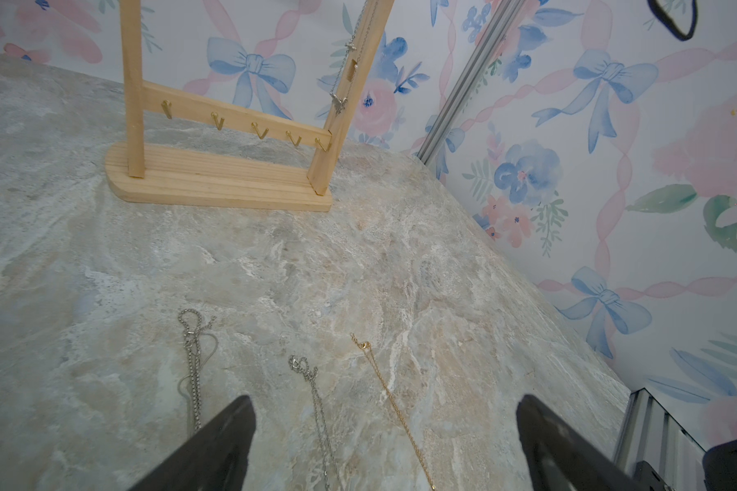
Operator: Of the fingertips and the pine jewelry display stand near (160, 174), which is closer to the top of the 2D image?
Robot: The pine jewelry display stand near (160, 174) is closer to the top edge than the fingertips.
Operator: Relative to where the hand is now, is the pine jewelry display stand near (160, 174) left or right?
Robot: Going by the photo, left.
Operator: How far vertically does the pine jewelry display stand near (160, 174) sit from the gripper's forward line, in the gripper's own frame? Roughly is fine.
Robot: About 22mm up.
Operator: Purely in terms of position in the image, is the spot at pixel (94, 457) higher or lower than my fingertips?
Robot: In the image, the spot at pixel (94, 457) appears lower than the fingertips.
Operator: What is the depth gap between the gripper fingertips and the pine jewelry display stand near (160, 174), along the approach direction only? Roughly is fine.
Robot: Looks like 238mm.
